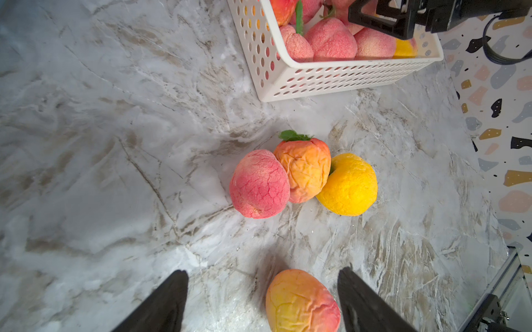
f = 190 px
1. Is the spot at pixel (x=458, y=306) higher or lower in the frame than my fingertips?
lower
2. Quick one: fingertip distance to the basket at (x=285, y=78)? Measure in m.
0.175 meters
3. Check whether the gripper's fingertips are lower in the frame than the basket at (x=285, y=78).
yes
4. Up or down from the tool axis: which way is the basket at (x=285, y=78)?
up
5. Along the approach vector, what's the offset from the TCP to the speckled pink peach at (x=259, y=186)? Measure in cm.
7.8 centimeters
